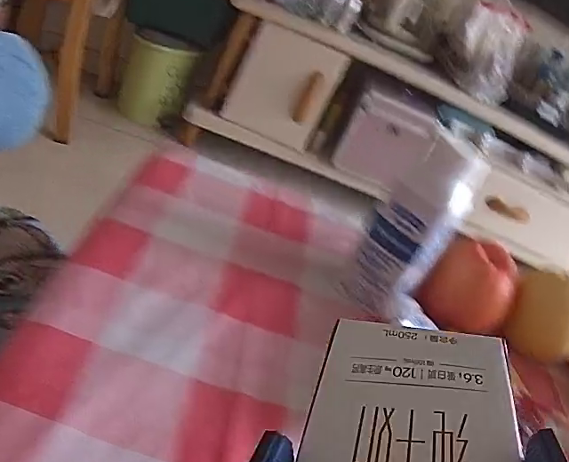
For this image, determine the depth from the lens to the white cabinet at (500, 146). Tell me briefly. Approximately 56.5 inches.
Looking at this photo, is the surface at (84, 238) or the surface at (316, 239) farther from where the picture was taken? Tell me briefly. the surface at (316, 239)
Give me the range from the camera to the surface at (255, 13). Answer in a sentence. The depth is 50.6 inches.
